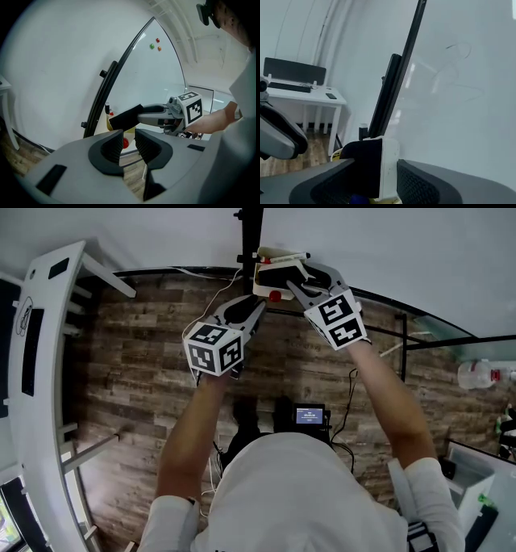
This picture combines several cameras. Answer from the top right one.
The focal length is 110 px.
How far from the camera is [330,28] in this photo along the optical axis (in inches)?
47.87

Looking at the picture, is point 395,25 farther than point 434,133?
Yes

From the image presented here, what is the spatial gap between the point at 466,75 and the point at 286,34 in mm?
1762

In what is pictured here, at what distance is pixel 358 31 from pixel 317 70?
2.439 ft

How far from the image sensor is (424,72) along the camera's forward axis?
6.32 inches

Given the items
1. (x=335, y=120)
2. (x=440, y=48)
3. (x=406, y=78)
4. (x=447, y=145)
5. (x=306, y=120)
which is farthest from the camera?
(x=306, y=120)

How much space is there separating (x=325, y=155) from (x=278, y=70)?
1198 mm

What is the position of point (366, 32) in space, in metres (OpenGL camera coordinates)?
(-0.236, 0.801, -1.127)

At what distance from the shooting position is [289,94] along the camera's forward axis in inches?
30.97

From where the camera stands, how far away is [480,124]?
0.098 metres

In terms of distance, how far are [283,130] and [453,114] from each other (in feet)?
0.772

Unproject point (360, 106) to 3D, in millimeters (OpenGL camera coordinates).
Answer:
(-266, -46, -1046)

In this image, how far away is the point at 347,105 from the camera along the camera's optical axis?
50.88 inches

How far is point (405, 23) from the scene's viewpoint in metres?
0.703

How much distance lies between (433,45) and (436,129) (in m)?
0.120

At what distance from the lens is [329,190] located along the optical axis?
58 millimetres

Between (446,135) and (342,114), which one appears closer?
(446,135)

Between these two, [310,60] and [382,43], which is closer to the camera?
[382,43]

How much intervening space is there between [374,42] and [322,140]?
145.4 cm

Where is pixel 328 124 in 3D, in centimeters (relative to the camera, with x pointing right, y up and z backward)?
(-94.3, -35.8, -160.6)

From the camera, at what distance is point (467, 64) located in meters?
0.113

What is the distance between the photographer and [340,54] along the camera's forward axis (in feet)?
4.617

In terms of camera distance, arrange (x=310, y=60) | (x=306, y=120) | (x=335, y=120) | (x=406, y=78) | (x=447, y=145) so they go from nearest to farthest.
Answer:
(x=447, y=145), (x=406, y=78), (x=335, y=120), (x=310, y=60), (x=306, y=120)
